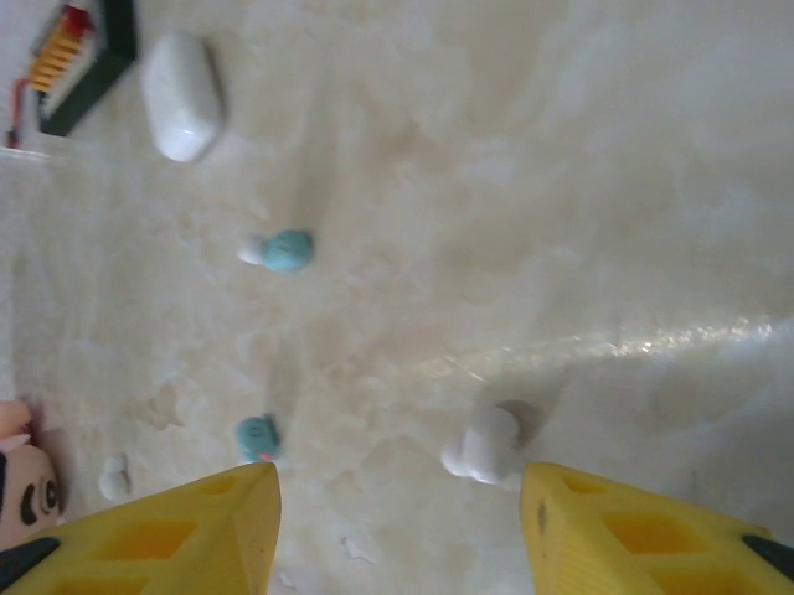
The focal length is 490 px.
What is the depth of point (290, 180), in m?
0.206
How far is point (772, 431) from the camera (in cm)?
10.3
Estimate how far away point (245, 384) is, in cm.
23.2
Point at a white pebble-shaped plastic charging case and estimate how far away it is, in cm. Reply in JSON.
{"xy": [180, 92], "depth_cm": 22.5}
